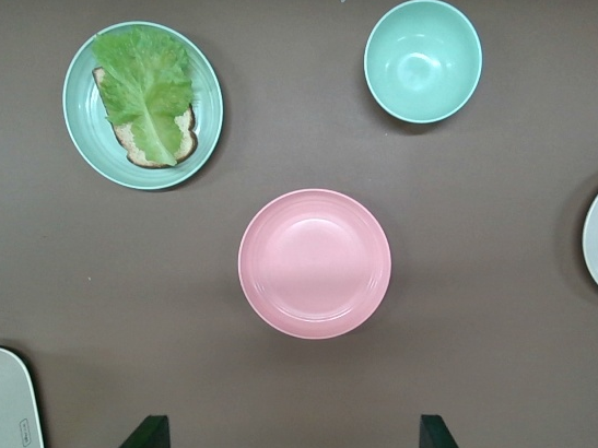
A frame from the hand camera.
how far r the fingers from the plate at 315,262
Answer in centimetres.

41.3 centimeters.

